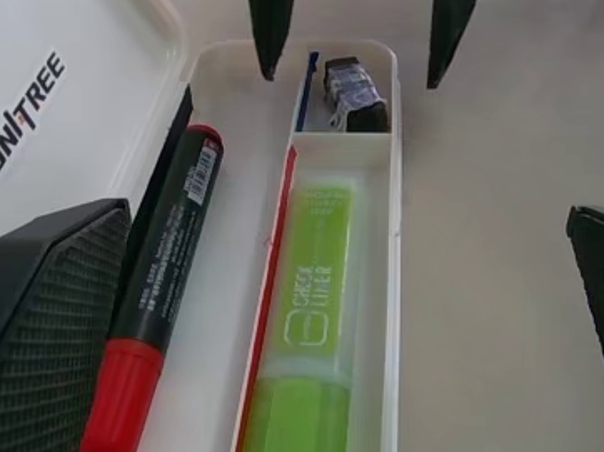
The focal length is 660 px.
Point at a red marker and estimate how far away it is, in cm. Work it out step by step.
Location: (142, 329)
Edges: (126, 293), (177, 308)
Size in the image = √((177 - 126)² + (308 - 293)²) = 53 px
Physical size ≈ 1.6 cm
Distance = focal length · physical size / size in the image = 660 · 1.6 / 53 = 19.9 cm
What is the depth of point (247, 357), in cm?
18.1
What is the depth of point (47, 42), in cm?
21.7
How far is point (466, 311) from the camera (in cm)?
20.4
